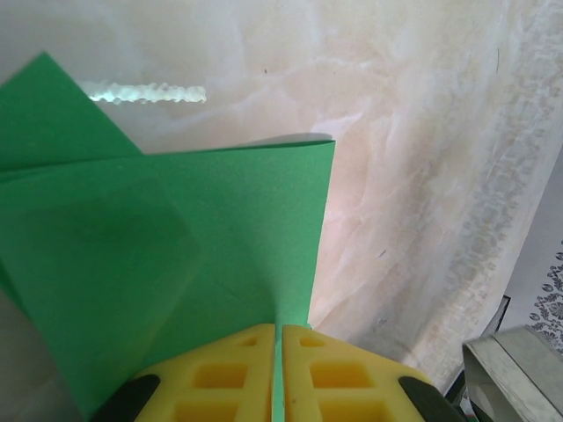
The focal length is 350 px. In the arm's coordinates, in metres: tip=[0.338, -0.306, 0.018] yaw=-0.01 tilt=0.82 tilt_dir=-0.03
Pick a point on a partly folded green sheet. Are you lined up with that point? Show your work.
Partly folded green sheet: at (177, 238)
Going straight down, the gripper lands at: (272, 335)
Gap right in the picture ≈ -0.023 m
Gap up in the picture ≈ 0.042 m
Picture right, in the arm's axes = (cos(yaw), sin(yaw)) = (cos(-0.01), sin(-0.01)) = (1.000, -0.010)
Picture up, in the arm's axes = (-sin(yaw), cos(yaw)) = (0.010, 1.000)
Move = gap right · picture right + gap up · picture up = -0.023 · (1.000, -0.010) + 0.042 · (0.010, 1.000) = (-0.023, 0.042) m
Target = tip + move = (0.338, -0.306) + (-0.023, 0.042) = (0.315, -0.264) m
Length of the move = √((-0.023)² + 0.042²) = 0.048 m
Lined up (within 0.02 m)? 0.048 ≥ 0.02, so no
